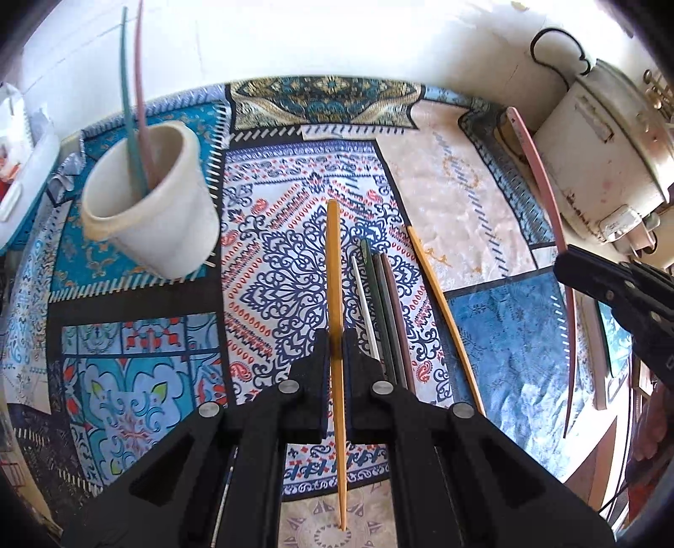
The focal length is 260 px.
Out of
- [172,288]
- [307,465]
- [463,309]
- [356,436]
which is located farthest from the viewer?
[463,309]

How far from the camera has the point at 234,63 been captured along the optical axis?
0.706ft

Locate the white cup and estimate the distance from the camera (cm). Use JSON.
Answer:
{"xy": [156, 219], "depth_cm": 11.8}

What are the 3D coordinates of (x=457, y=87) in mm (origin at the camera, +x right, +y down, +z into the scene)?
(179, -274, 285)

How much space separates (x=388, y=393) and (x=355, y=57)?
1.132 feet

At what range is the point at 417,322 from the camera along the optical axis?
0.204m

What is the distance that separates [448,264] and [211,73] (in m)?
0.348

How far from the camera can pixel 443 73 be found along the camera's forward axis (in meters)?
0.264

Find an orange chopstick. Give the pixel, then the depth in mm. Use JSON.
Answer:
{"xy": [335, 270], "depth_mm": 130}

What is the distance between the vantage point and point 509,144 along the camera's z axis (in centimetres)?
31.1

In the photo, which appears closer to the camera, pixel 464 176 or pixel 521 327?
pixel 521 327

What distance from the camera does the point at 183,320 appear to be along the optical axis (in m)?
0.175

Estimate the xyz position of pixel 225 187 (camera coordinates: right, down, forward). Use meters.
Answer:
(-0.109, -0.081, 0.226)

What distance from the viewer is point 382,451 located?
0.160m

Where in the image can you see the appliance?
(597, 139)

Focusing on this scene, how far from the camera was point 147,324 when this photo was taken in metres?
0.167

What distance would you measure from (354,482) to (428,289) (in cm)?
17.3

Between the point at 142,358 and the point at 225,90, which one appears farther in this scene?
the point at 225,90

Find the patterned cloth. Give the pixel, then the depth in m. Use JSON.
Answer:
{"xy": [139, 380], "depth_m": 0.149}

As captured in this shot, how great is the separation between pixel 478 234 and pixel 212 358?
28.2 cm

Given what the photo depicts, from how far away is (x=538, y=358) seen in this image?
207 mm
